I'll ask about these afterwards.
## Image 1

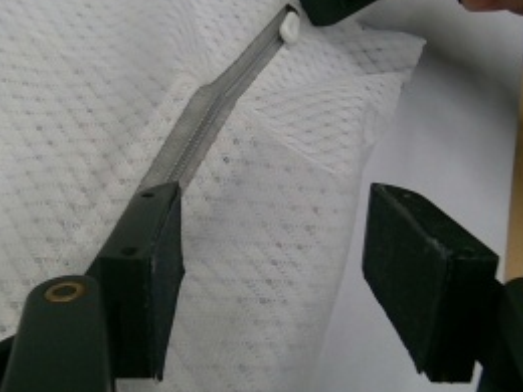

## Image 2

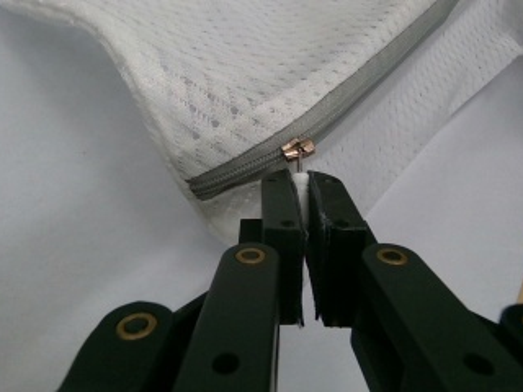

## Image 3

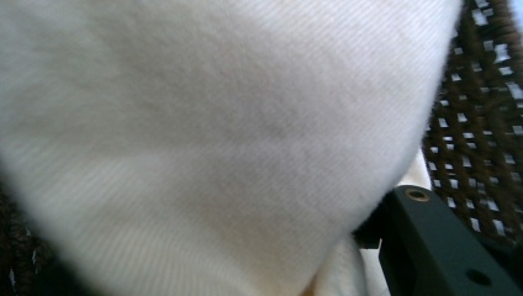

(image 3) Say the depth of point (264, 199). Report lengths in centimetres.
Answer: 6.3 centimetres
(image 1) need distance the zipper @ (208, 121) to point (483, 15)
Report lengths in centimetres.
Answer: 25.7 centimetres
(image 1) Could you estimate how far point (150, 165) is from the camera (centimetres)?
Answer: 15.3 centimetres
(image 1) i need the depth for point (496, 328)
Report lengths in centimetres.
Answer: 7.2 centimetres
